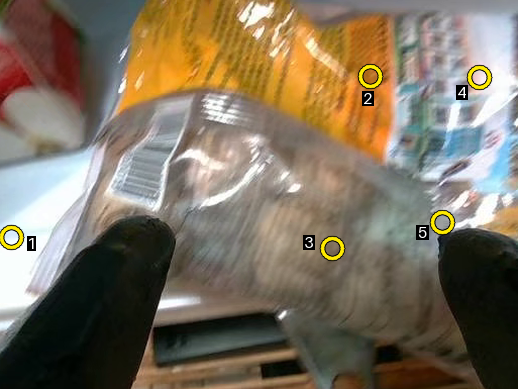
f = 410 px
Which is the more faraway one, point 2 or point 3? point 2
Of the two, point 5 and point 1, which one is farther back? point 1
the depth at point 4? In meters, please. 0.144
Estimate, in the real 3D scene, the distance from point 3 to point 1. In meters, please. 0.118
